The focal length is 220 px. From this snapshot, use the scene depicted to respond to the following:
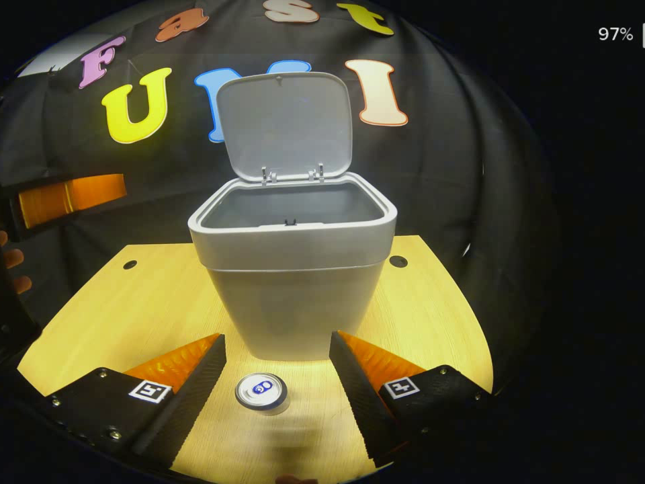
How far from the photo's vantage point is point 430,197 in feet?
2.19

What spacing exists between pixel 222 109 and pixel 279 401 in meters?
0.43

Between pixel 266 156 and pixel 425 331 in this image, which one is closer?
pixel 266 156

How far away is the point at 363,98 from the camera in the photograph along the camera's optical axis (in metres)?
0.48

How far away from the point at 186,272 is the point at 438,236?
0.85m

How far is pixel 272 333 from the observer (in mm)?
240

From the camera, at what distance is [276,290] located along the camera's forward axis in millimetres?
192

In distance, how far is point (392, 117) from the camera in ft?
1.72

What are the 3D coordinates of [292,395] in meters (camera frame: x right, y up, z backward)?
(-0.029, -0.259, -0.242)

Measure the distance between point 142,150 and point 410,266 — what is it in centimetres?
87.5

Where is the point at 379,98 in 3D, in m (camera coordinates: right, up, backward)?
(0.199, 0.473, -0.485)

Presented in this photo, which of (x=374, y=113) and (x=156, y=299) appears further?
(x=374, y=113)

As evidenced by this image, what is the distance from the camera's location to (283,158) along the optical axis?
30.0cm

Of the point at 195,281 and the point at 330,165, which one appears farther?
the point at 195,281

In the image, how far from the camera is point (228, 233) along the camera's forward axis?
155 millimetres

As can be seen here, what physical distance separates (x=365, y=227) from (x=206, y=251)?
5.25 inches

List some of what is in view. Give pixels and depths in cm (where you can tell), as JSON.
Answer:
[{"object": "wooden table", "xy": [148, 309], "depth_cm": 34.6}, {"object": "grey desktop bin", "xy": [293, 289], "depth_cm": 19.2}, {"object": "pop can", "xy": [261, 392]}]

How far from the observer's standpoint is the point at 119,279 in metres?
0.40
